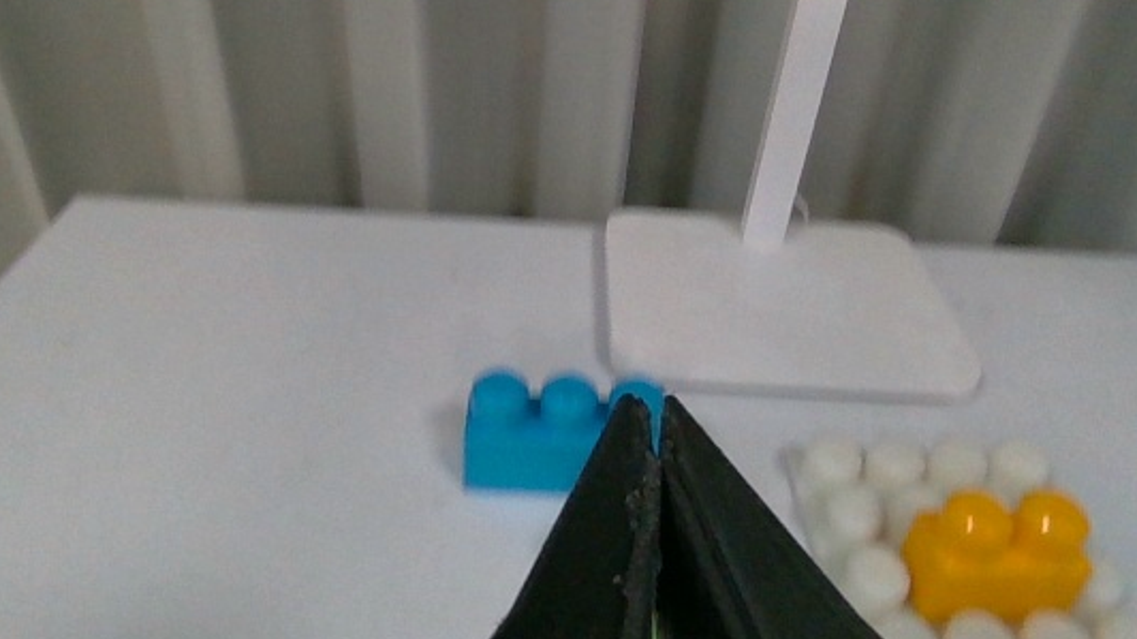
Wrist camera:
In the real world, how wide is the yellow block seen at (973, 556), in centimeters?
4.9 centimetres
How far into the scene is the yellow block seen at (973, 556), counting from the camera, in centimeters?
34.3 centimetres
